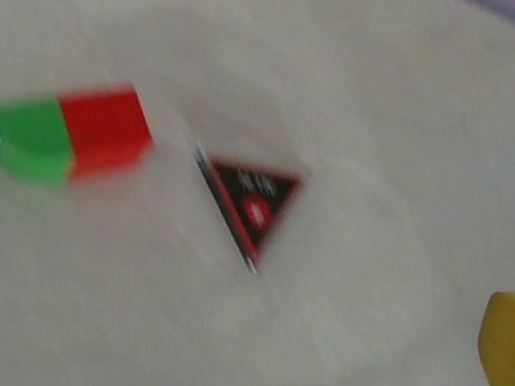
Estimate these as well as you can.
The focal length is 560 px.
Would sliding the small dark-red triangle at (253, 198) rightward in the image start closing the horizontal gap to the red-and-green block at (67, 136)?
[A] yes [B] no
B
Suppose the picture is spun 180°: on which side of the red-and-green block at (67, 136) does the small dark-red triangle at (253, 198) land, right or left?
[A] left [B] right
A
